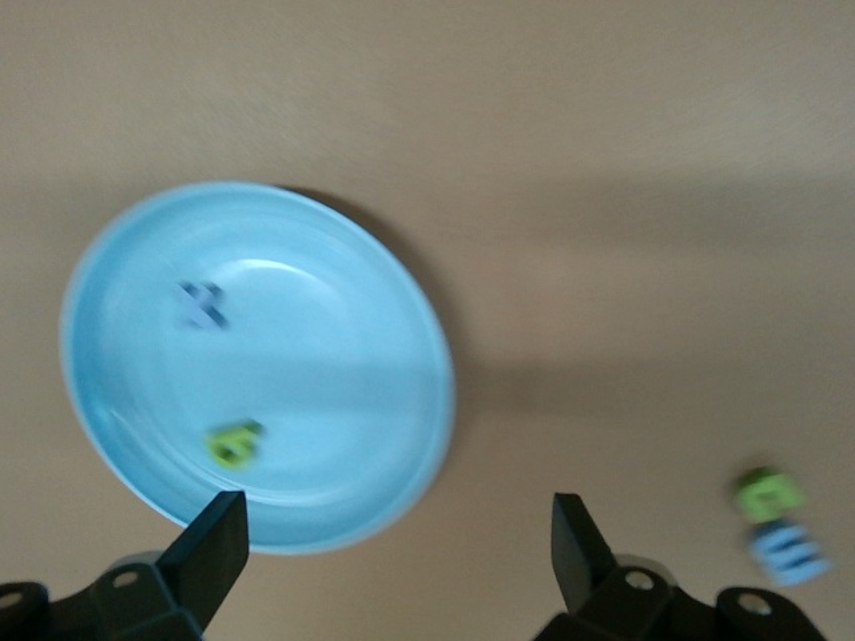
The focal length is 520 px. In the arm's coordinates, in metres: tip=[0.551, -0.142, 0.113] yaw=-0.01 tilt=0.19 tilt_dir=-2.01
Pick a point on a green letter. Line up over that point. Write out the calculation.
Green letter: at (235, 444)
Spot straight below the gripper: (426, 398)
Gap right in the picture: about -0.108 m
Gap up in the picture: about -0.034 m
Picture right, in the arm's axes = (cos(yaw), sin(yaw)) = (cos(-0.01), sin(-0.01)) = (1.000, -0.010)
Picture up, in the arm's axes = (-sin(yaw), cos(yaw)) = (0.010, 1.000)
Move = gap right * picture right + gap up * picture up = -0.108 * (1.000, -0.010) + (-0.034) * (0.010, 1.000) = (-0.108, -0.033) m
New position = tip + move = (0.551, -0.142) + (-0.108, -0.033) = (0.443, -0.175) m
Distance to move = sqrt((-0.108)^2 + (-0.033)^2) = 0.113 m
Lined up already (within 0.02 m)? 0.113 >= 0.02, so no
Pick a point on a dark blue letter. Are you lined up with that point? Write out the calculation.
Dark blue letter: at (202, 306)
Spot straight below the gripper: (426, 398)
Gap right in the picture: about -0.115 m
Gap up in the picture: about 0.045 m
Picture right, in the arm's axes = (cos(yaw), sin(yaw)) = (cos(-0.01), sin(-0.01)) = (1.000, -0.010)
Picture up, in the arm's axes = (-sin(yaw), cos(yaw)) = (0.010, 1.000)
Move = gap right * picture right + gap up * picture up = -0.115 * (1.000, -0.010) + 0.045 * (0.010, 1.000) = (-0.115, 0.046) m
New position = tip + move = (0.551, -0.142) + (-0.115, 0.046) = (0.436, -0.096) m
Distance to move = sqrt((-0.115)^2 + 0.046^2) = 0.124 m
Lined up (within 0.02 m)? 0.124 >= 0.02, so no
